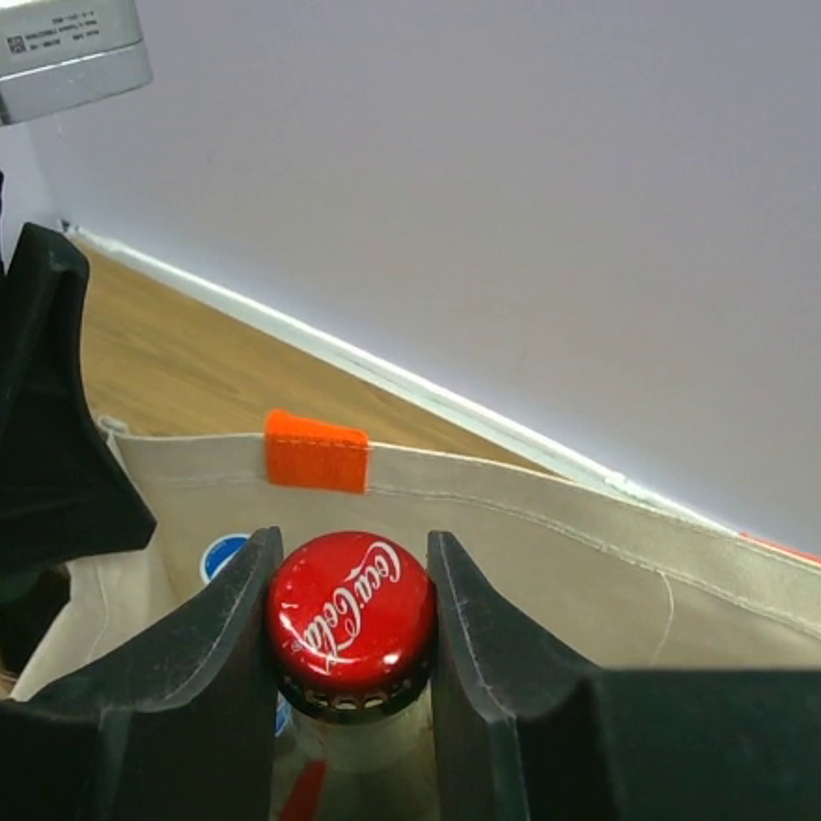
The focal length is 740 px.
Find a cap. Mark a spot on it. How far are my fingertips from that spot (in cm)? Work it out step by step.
Where the fingertips would meet: pixel (357, 549), depth: about 14.9 cm
Cap: pixel (351, 605), depth: about 10.6 cm
Forward = object depth - fingertip depth = 10.6 - 14.9 = -4.3 cm
Right of the fingertips: about 0.1 cm
Down from the fingertips: about 0.2 cm
Straight-line distance = sqrt(forward^2 + right^2 + down^2) = sqrt((-4.3)^2 + 0.1^2 + 0.2^2) = 4.3 cm
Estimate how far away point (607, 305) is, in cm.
50.8
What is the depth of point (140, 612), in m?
0.270
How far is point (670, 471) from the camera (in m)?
0.579
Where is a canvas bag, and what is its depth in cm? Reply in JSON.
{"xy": [640, 586], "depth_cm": 29.2}
